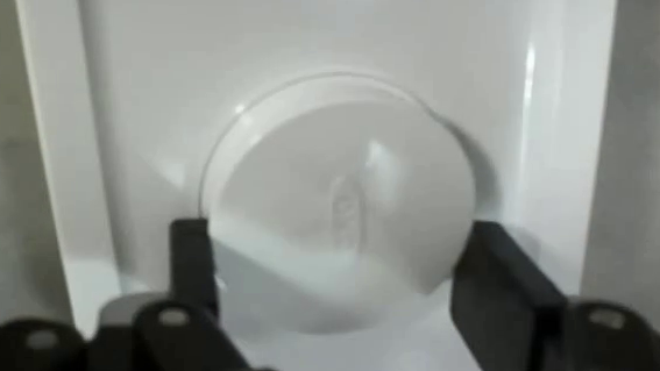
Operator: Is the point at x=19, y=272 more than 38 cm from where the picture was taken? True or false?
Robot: false
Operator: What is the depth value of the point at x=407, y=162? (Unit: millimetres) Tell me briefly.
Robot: The point at x=407, y=162 sits 161 mm from the camera.
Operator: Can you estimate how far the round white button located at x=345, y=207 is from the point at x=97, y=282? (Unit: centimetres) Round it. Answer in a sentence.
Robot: Going straight from the point at x=97, y=282 to the round white button located at x=345, y=207 covers 5 cm.
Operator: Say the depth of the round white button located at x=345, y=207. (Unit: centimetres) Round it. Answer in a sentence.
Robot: Looking through the camera, the round white button located at x=345, y=207 is about 16 cm away.
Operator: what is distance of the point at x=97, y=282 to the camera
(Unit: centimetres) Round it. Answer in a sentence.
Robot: Relative to the camera, the point at x=97, y=282 sits at a depth of 16 cm.
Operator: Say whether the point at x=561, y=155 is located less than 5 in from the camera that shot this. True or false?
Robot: false
